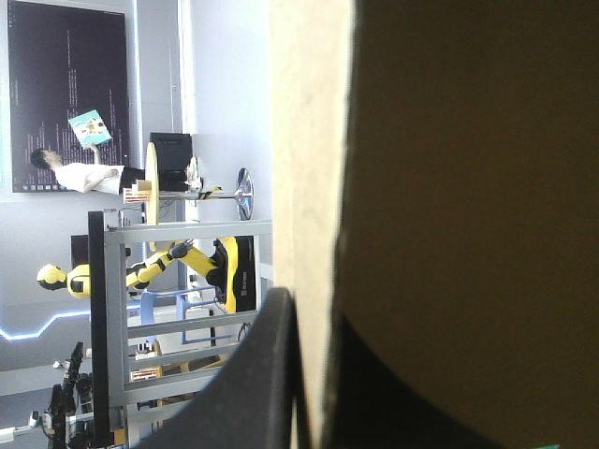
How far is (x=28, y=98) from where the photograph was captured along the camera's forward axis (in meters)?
3.729

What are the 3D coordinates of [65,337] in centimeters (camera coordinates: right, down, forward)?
(-192.0, 113.7, 390.8)

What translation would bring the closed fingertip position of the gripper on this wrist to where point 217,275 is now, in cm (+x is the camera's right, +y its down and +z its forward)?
(-39.4, 34.1, 220.2)

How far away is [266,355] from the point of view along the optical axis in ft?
0.275

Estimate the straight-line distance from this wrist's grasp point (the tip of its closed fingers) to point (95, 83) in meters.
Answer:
4.236

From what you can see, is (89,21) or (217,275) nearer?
(217,275)

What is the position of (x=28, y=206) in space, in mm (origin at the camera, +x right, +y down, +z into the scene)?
(-2166, 39, 3791)

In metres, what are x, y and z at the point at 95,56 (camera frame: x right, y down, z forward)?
(-1.658, -1.205, 3.876)

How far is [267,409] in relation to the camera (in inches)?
2.65

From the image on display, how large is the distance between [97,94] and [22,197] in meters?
1.036

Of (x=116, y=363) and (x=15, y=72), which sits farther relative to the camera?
(x=15, y=72)

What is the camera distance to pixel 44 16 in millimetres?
3751

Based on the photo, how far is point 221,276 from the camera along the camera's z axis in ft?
7.607

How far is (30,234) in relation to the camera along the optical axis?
3799 mm

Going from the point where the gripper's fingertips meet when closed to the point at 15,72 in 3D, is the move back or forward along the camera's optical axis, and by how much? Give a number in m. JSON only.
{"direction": "forward", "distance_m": 3.578}

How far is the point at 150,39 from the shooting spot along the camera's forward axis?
400.8 centimetres

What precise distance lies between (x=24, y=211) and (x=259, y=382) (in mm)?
4306

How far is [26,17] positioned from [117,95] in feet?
2.889

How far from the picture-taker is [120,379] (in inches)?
45.52

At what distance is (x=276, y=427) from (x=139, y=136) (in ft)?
13.806

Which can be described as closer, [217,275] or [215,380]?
[215,380]

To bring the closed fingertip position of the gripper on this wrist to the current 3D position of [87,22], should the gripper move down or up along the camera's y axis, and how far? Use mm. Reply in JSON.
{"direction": "up", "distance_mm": 1505}

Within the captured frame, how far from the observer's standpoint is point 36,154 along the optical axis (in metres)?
3.740

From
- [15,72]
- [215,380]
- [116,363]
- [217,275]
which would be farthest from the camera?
[15,72]

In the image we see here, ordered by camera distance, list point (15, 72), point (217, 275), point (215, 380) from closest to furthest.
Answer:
1. point (215, 380)
2. point (217, 275)
3. point (15, 72)

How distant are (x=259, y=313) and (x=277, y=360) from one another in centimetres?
2.0

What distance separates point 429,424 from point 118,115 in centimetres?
423.6
